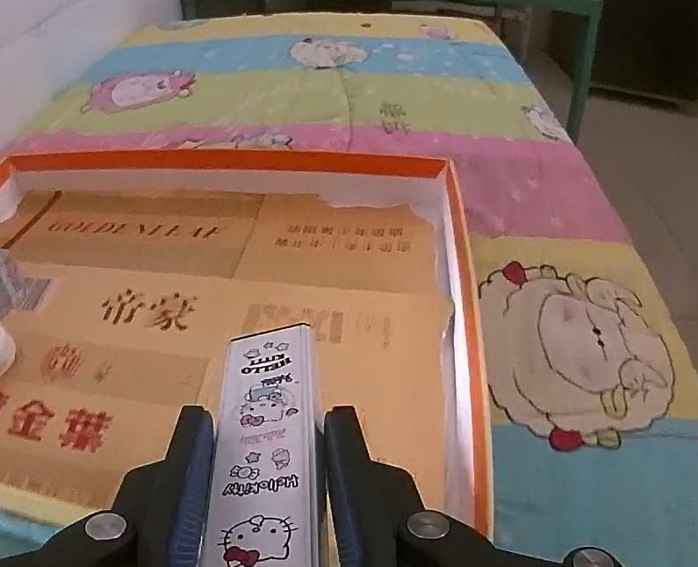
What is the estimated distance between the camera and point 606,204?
34.4cm

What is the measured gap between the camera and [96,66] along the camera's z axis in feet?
1.814

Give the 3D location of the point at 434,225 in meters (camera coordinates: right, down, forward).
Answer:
(0.049, -0.033, 0.305)

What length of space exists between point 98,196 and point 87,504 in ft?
0.720

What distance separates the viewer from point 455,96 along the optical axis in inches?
18.32

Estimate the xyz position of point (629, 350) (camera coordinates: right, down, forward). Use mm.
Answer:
(143, 33, 247)

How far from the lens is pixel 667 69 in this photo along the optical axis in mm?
1755

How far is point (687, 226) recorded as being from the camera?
4.099ft

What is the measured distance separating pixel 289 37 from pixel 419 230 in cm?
40.4

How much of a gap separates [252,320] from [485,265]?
0.430 ft

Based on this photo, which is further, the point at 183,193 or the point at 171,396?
the point at 183,193

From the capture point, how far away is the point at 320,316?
249 millimetres

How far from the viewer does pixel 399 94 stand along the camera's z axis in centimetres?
46.3

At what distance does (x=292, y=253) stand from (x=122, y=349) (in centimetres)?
10.3

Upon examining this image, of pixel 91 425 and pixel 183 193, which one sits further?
pixel 183 193

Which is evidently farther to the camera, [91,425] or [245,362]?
[91,425]

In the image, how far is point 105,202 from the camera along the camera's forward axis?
32.3 cm

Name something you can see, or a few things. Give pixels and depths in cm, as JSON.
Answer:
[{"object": "silver Hello Kitty box", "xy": [264, 462], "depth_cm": 11.0}]
